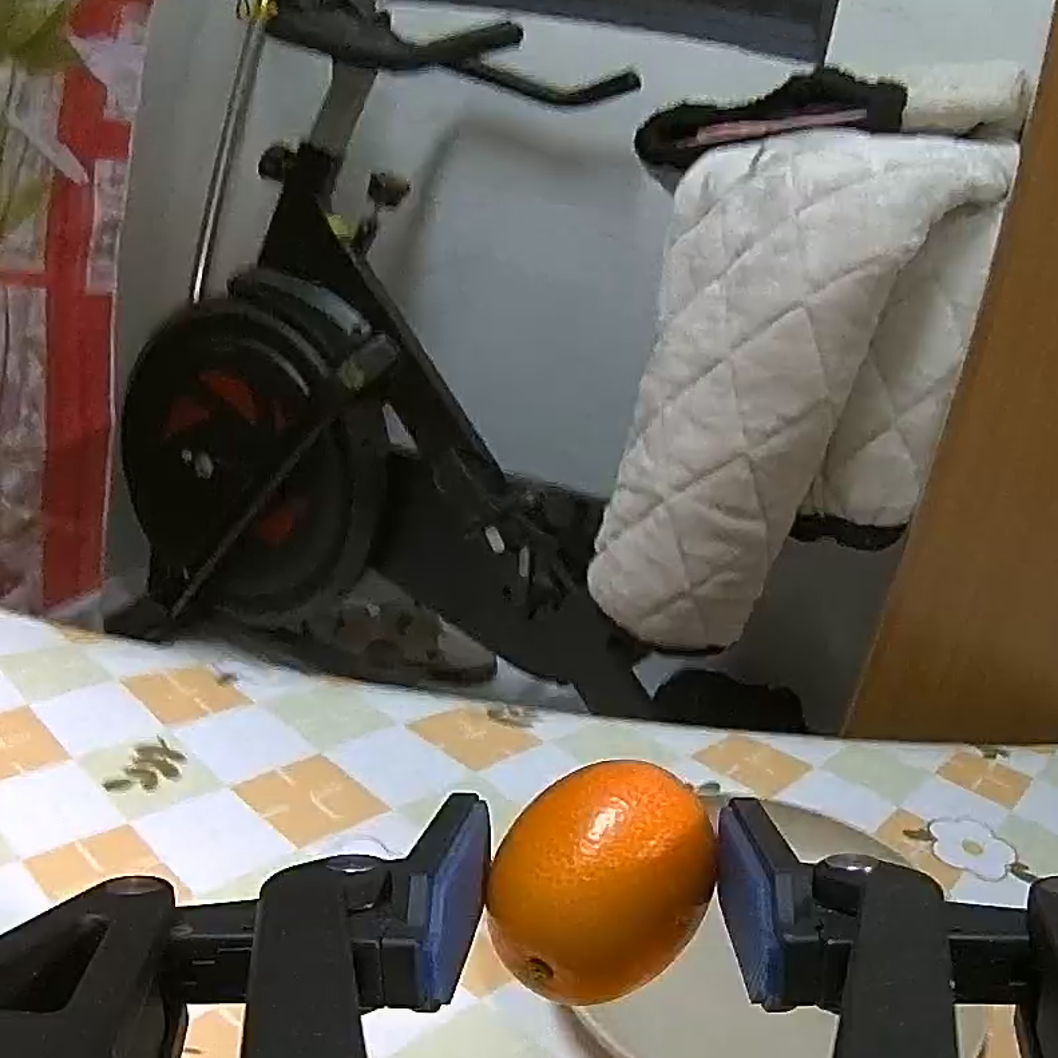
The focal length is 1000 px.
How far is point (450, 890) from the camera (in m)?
0.118
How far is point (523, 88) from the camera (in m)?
1.240
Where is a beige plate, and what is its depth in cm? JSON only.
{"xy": [690, 1026], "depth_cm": 35.3}
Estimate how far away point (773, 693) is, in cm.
142.4
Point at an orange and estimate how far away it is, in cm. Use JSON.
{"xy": [602, 882], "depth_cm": 14.0}
